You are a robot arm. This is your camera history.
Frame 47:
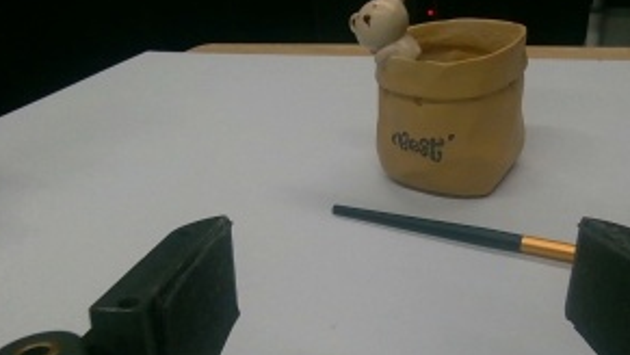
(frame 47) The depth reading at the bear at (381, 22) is 8.9 inches.
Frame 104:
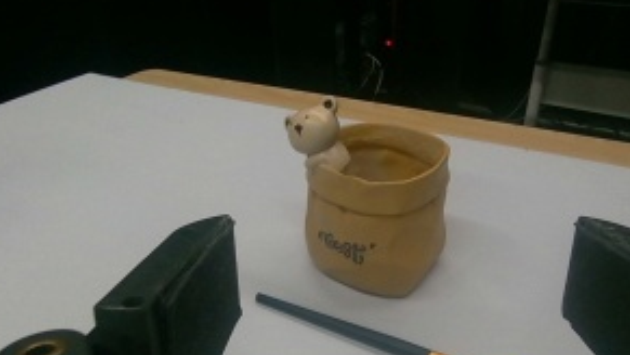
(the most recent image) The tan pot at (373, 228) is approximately 2.9 inches in width.
